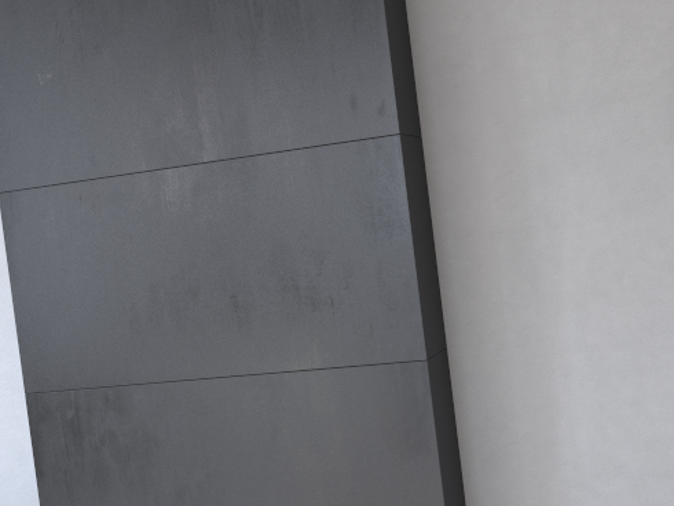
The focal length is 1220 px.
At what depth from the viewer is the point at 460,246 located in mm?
4221

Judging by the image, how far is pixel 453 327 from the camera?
4.25 meters

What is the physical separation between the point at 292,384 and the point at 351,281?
41cm

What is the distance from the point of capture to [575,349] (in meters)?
4.13

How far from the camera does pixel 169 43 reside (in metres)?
4.14

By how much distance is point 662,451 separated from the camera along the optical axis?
4.07 metres

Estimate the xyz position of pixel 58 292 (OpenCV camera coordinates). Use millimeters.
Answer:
(-995, 140, 4319)

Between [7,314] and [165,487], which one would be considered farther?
[7,314]

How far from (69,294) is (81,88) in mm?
729

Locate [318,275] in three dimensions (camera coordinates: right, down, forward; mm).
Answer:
(-62, 76, 4038)

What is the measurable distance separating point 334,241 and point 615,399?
1.08m

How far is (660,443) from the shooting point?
4069 millimetres

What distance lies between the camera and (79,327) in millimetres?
4305

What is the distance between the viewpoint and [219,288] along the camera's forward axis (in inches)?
163

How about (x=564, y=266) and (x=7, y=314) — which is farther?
(x=7, y=314)

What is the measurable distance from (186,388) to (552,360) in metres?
1.25

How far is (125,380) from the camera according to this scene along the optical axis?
4.26 metres

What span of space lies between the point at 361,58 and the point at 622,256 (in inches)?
42.6

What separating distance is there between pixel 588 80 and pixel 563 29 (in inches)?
7.4

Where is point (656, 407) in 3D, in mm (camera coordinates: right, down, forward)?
(1055, 512, 4064)
